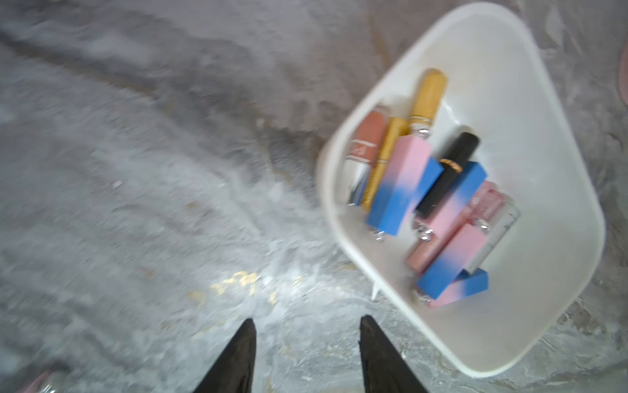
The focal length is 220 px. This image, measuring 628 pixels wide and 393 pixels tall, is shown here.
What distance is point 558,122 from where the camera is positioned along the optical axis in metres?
0.156

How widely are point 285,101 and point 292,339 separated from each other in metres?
0.201

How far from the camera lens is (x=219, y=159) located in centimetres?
16.9

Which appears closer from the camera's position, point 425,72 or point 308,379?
point 425,72

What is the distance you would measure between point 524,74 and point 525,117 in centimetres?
3.5

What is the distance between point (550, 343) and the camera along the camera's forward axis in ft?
0.996

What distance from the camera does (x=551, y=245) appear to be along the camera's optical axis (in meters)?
0.205

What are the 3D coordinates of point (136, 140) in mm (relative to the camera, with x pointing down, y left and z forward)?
(-40, 121, 155)

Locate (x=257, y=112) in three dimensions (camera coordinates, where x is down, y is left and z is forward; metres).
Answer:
(-0.063, 0.039, 0.168)

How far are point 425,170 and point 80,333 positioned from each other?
0.984ft

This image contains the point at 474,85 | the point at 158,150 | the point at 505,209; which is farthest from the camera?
the point at 505,209

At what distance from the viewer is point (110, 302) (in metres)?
0.171

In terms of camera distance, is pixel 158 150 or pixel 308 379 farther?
pixel 308 379

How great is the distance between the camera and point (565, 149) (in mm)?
165

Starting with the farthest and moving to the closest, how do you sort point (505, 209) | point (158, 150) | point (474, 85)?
1. point (505, 209)
2. point (474, 85)
3. point (158, 150)

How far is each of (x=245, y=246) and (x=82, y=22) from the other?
173 millimetres

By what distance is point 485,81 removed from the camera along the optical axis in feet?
0.568

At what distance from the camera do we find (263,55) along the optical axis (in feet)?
0.531

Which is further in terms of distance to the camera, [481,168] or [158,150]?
[481,168]

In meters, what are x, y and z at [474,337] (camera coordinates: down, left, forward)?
(0.122, -0.160, 0.210)

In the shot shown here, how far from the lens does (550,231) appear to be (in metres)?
0.205

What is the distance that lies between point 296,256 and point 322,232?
0.101 ft

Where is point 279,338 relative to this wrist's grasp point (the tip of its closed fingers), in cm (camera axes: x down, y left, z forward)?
(7.1, 2.8, 11.3)

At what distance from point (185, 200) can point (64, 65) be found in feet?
0.345

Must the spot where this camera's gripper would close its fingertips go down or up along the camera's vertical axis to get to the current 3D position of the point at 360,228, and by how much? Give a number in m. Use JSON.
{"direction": "up", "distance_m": 0.026}

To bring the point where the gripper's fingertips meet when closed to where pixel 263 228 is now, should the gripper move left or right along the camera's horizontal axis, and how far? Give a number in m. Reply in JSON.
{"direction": "left", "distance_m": 0.038}

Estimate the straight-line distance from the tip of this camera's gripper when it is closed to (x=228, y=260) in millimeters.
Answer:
111
